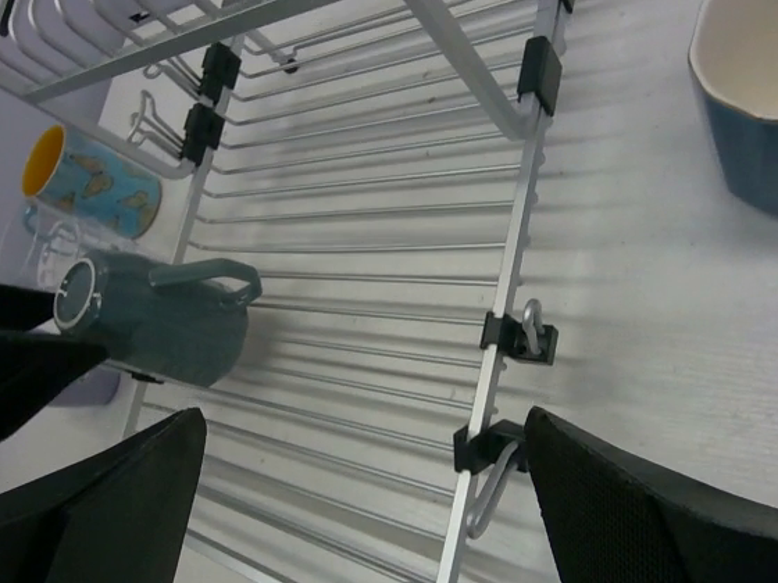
left or right to line up w/ the grey-teal mug at pixel (x=166, y=319)?
=> left
how far ahead of the gripper tips is the rack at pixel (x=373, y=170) along its axis
(Unit: mm)
=> 305 mm
Still short of the grey-teal mug at pixel (x=166, y=319) after the jaws advance 70 mm straight ahead? Reply YES or NO.
=> YES
